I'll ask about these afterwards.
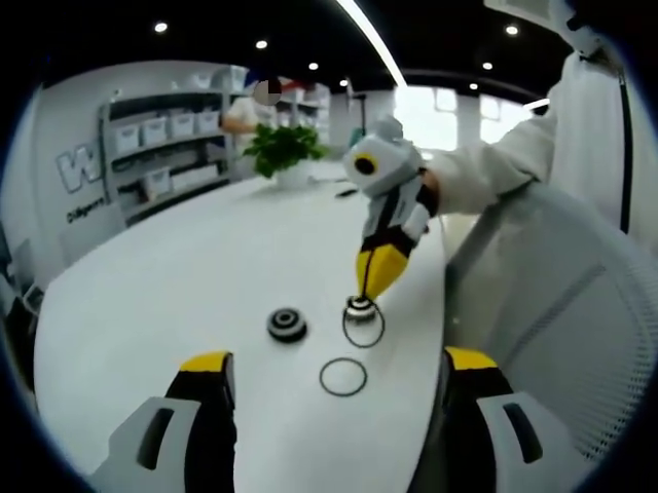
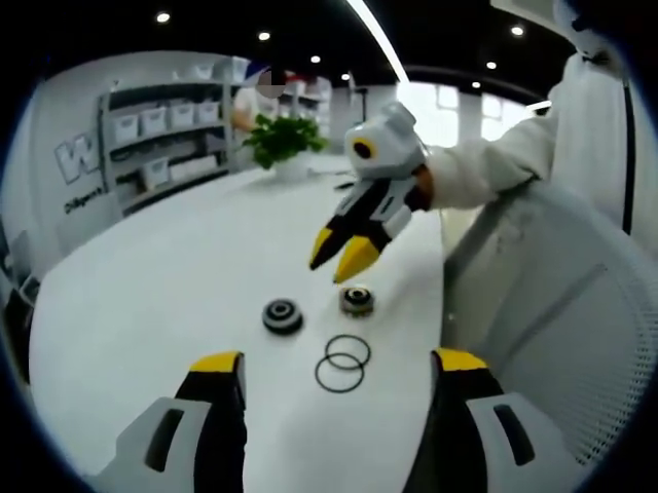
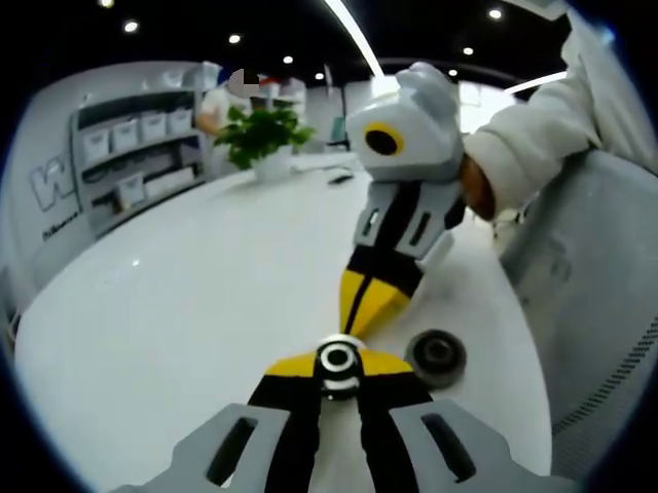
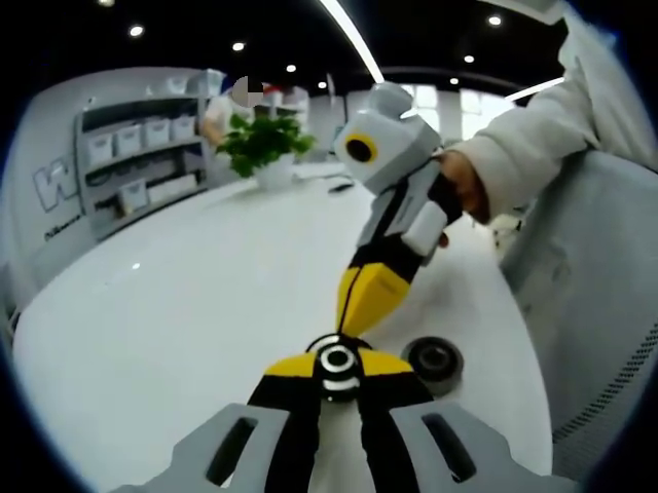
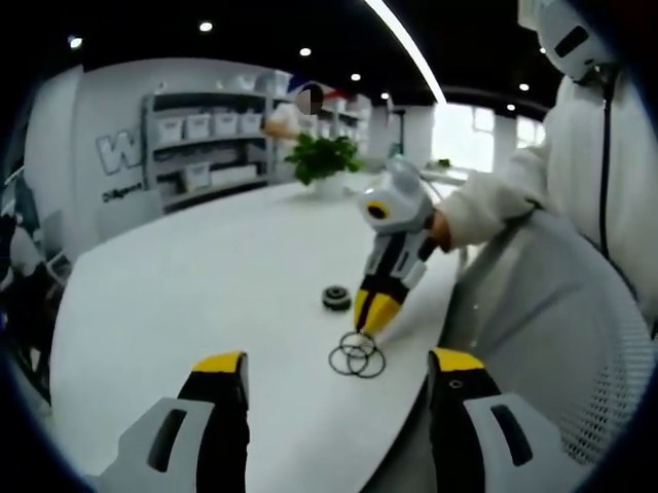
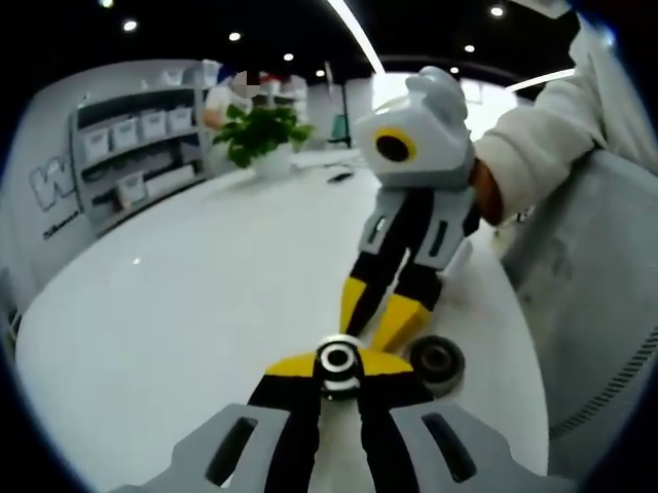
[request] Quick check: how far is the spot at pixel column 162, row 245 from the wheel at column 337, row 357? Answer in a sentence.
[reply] It comes to 1.3 ft.
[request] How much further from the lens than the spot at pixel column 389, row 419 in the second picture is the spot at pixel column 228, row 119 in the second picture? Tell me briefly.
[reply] Just about 5.8 ft.
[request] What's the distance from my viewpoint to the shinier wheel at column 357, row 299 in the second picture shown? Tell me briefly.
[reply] About 0.8 ft from the camera.
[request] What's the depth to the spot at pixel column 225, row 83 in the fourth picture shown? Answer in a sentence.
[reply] I'd estimate 7.6 ft.
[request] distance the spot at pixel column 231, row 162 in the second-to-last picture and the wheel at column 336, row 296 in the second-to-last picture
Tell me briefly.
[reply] Looks like 9.6 ft.
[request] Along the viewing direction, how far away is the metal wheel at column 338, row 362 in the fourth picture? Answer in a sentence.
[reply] The camera is 0.4 ft from the metal wheel at column 338, row 362 in the fourth picture.
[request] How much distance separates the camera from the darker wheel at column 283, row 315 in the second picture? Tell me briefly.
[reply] Approximately 0.7 ft.
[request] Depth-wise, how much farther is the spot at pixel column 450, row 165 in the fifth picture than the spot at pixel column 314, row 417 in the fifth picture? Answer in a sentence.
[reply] The gap is 11.7 ft.
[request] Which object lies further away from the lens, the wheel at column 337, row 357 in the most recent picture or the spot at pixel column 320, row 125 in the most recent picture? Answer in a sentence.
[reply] The spot at pixel column 320, row 125 in the most recent picture is the farther one.
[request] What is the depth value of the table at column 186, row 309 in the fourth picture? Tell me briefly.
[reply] Approximately 0.6 ft.
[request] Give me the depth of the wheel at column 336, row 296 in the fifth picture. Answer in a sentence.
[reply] The camera is 1.0 ft from the wheel at column 336, row 296 in the fifth picture.
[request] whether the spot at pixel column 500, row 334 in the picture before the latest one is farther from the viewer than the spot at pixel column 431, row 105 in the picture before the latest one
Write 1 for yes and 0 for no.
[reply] 0
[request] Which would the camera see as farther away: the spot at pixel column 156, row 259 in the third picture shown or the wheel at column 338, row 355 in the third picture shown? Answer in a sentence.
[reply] The more distant is the spot at pixel column 156, row 259 in the third picture shown.
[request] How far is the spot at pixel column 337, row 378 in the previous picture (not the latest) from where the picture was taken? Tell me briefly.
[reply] Somewhere near 0.7 ft.
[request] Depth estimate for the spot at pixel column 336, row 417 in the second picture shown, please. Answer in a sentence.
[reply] I'd say 0.5 ft.
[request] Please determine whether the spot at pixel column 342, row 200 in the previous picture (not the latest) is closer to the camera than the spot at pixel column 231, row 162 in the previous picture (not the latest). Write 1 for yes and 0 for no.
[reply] 1
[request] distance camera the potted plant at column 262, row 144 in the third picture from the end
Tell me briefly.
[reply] 2.1 ft from the camera.
